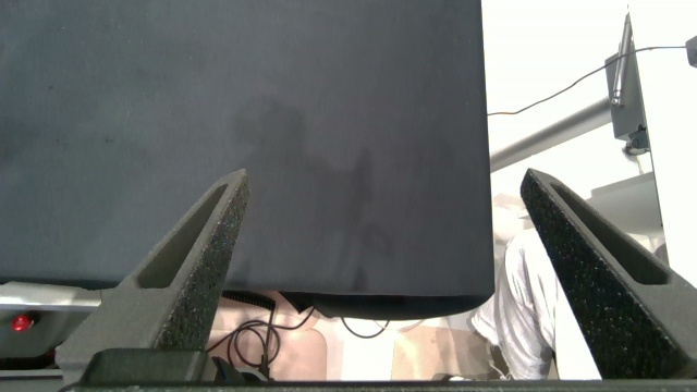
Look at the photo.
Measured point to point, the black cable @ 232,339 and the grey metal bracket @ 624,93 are 1.047 m apart.
